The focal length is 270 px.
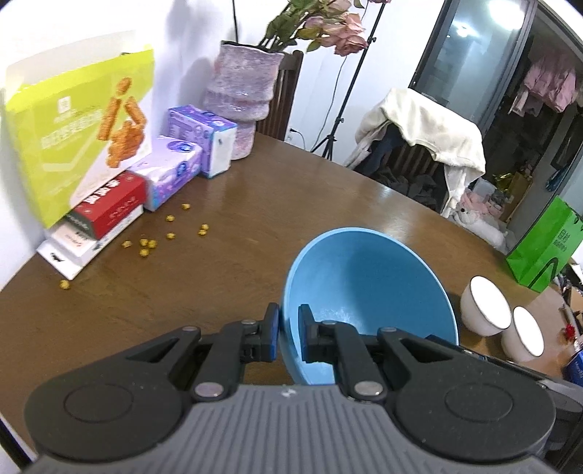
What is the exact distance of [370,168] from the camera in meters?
1.302

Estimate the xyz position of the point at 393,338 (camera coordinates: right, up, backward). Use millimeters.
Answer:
(36, -33, -87)

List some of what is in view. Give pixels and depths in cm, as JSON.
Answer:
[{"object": "large blue bowl", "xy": [367, 288], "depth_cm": 23.1}, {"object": "yellow-green snack box", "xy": [83, 134], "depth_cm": 22.5}, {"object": "red box", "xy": [108, 208], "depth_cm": 28.2}]

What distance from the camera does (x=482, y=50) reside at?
3.940ft

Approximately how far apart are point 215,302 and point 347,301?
0.527 ft

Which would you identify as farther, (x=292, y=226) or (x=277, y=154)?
(x=277, y=154)

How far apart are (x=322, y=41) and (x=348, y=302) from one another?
38.4cm

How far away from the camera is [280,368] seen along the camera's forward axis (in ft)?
0.897

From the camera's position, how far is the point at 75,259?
263mm

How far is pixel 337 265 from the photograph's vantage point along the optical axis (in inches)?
8.61

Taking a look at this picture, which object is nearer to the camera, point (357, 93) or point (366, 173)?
point (366, 173)

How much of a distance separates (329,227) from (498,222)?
3648 mm

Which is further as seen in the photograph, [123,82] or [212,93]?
[212,93]

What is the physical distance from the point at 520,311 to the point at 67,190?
0.768 meters

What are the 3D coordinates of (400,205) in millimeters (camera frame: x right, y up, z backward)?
(273, 94, -632)

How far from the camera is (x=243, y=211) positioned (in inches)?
17.38

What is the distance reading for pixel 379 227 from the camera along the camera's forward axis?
53.1 centimetres

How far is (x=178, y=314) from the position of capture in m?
0.282
